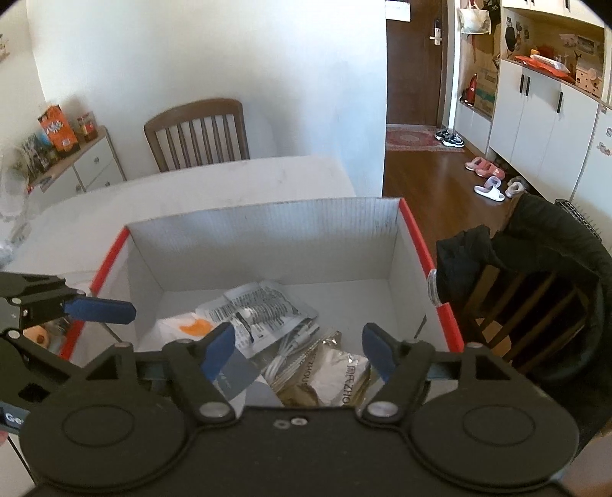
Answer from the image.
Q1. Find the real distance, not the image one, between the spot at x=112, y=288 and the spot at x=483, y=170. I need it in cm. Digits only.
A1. 239.0

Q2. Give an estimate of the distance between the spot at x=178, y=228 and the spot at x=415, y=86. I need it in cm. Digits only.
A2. 292.2

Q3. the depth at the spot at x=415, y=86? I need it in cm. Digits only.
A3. 226.8

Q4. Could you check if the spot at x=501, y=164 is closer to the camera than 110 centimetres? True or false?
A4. False.

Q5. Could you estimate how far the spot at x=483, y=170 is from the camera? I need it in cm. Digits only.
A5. 182.1

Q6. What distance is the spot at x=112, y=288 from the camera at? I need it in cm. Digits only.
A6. 22.6

